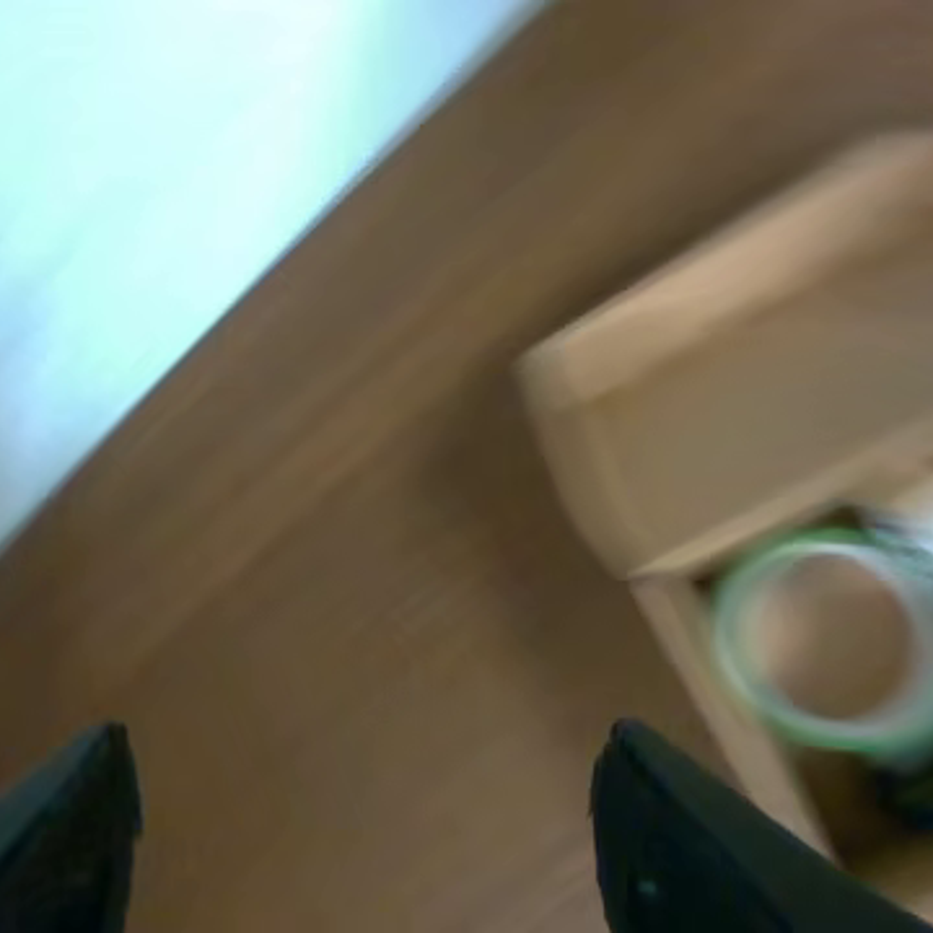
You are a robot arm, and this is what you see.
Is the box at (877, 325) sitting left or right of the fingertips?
right
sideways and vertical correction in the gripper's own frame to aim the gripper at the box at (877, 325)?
Right: 20.8 centimeters; down: 2.7 centimeters
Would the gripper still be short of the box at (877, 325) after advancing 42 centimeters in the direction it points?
No
